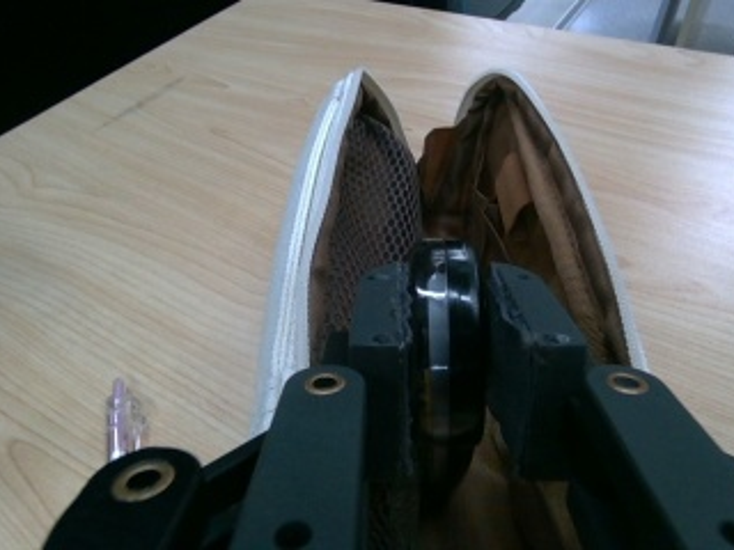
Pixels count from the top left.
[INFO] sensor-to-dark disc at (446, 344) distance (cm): 9.0
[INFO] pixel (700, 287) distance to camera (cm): 23.1
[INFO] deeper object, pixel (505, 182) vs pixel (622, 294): pixel (505, 182)
